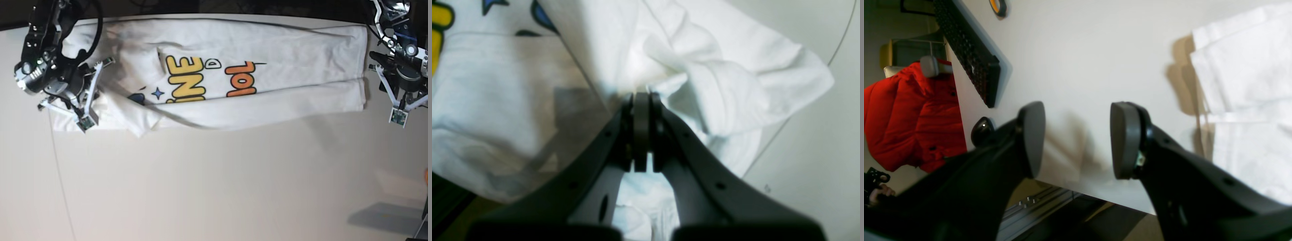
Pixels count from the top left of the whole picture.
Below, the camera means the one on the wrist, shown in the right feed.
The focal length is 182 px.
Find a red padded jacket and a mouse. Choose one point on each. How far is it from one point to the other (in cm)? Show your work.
Red padded jacket: at (914, 113), depth ≈ 90.8 cm
Mouse: at (981, 127), depth ≈ 47.4 cm
Gap across the image ≈ 58.6 cm
Depth gap = 90.8 − 47.4 = 43.4 cm
Straight-line distance = √(gap across the image² + depth gap²) = √(58.6² + 43.4²) = 72.9 cm
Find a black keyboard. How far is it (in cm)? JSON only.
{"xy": [967, 50], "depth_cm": 42.5}
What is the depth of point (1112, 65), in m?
0.228
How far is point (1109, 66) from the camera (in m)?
0.231
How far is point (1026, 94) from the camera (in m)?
0.357
